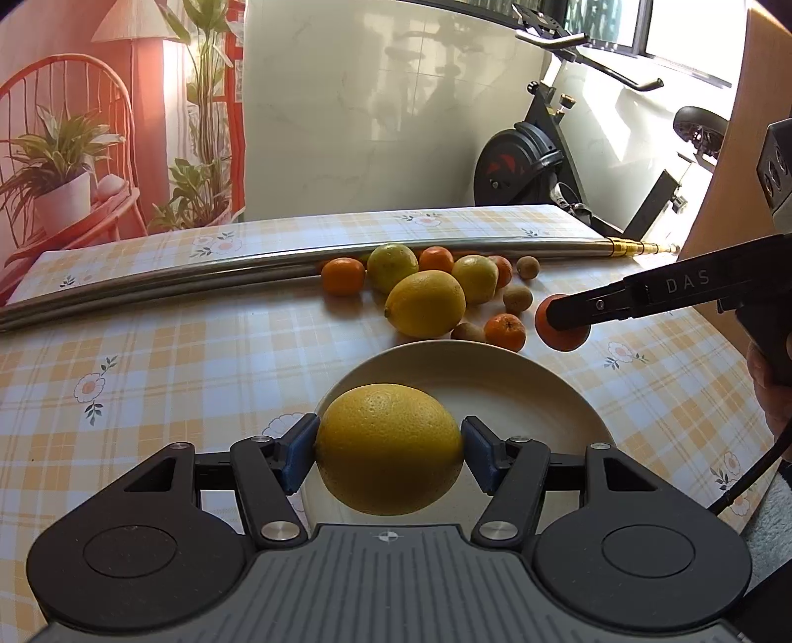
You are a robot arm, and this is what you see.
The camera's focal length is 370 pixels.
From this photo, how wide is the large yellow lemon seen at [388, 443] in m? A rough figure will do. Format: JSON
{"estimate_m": 0.05}
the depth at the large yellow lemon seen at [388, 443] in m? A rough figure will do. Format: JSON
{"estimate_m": 0.12}
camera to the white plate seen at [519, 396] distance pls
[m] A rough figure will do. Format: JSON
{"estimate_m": 0.26}
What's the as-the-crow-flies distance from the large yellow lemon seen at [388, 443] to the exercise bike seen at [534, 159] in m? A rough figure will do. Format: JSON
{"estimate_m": 1.30}
